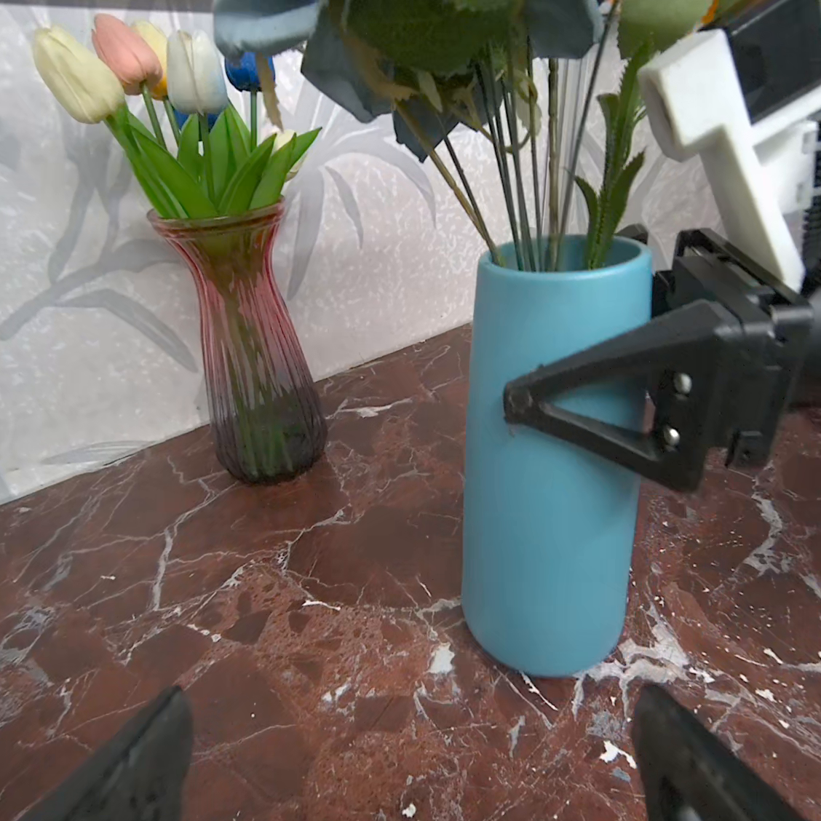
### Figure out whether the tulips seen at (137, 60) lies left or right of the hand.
Left

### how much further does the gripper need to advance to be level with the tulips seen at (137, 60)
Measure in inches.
13.0 in

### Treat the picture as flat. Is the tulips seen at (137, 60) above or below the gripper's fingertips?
Above

